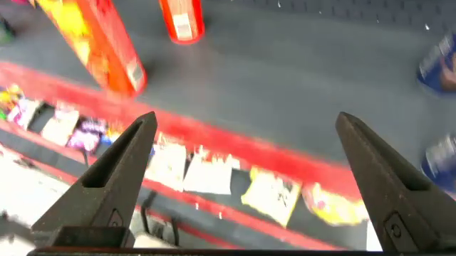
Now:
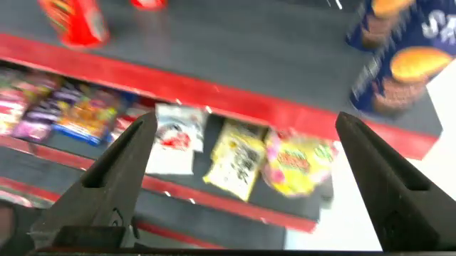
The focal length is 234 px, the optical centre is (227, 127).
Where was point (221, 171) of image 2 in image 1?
[258, 192]
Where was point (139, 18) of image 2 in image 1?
[176, 54]
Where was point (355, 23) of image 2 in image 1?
[434, 58]
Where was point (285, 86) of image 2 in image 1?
[338, 148]
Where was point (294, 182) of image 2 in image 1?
[339, 212]
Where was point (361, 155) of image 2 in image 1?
on the gripper
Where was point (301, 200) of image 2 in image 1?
[346, 228]
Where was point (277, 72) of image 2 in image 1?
[328, 126]
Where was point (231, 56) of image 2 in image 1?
[275, 104]
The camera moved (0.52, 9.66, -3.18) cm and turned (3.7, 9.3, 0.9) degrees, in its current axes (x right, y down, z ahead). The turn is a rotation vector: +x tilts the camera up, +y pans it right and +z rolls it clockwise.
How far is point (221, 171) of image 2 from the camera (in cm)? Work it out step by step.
Same point in image 1: (258, 192)
Lens distortion: small
Corrected for the turn = (258, 192) rotated by (-3.7, -9.3, -0.9) degrees = (221, 208)
Shift in y = 208 - 171 = 37 px
Pixels from centre = 208 - 127 = 81 px
Depth = (focal length · move down - pixels from centre · move ahead) / shift = (234 · 9.66 - 81 · (-3.18)) / 37 = (2260.44 - (-257.58)) / 37 = 2518.02 / 37 = 68.1 cm
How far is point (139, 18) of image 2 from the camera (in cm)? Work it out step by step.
Same point in image 1: (176, 54)
Lens distortion: small
Corrected for the turn = (176, 54) rotated by (-3.7, -9.3, -0.9) degrees = (135, 68)
Shift in y = 68 - 18 = 50 px
Pixels from centre = 68 - 127 = -59 px
Depth = (focal length · move down - pixels from centre · move ahead) / shift = (234 · 9.66 - (-59) · (-3.18)) / 50 = (2260.44 - 187.62) / 50 = 2072.82 / 50 = 41.5 cm
